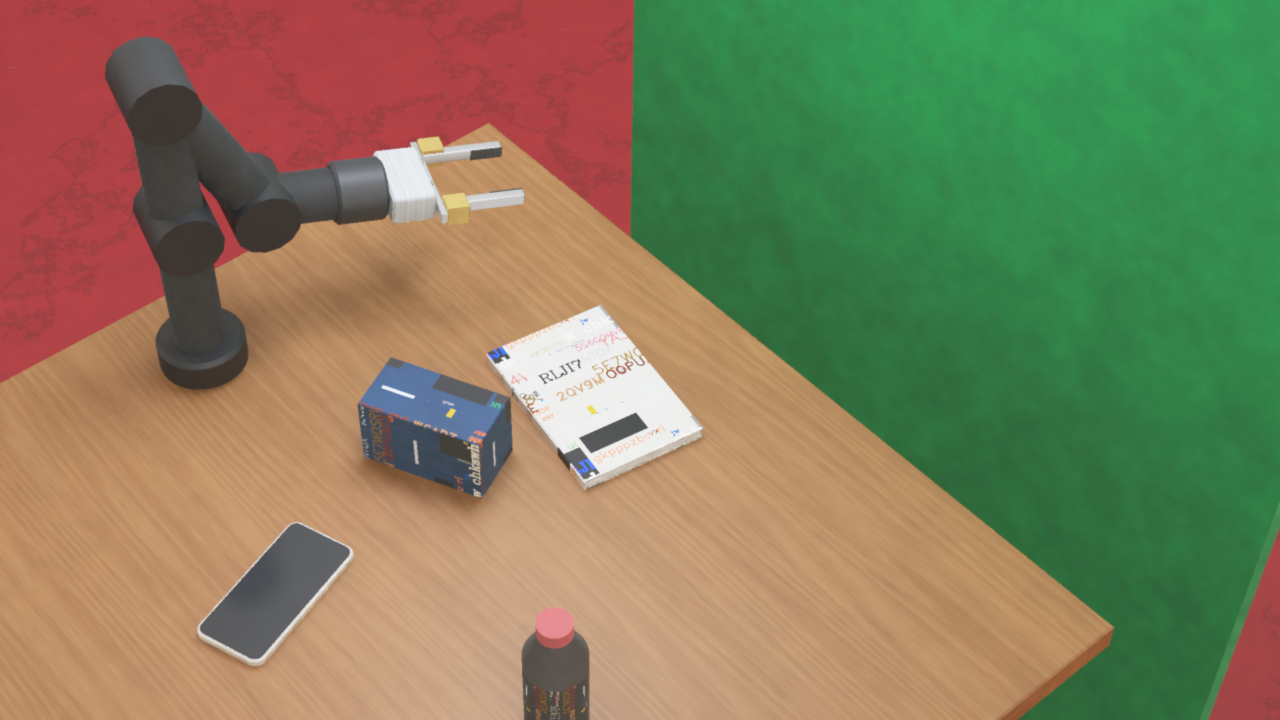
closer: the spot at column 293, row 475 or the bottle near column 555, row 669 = bottle near column 555, row 669
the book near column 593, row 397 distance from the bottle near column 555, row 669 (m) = 0.38
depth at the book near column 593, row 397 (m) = 1.99
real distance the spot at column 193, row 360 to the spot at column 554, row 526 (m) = 0.38
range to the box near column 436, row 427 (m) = 1.88
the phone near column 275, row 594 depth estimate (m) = 1.83
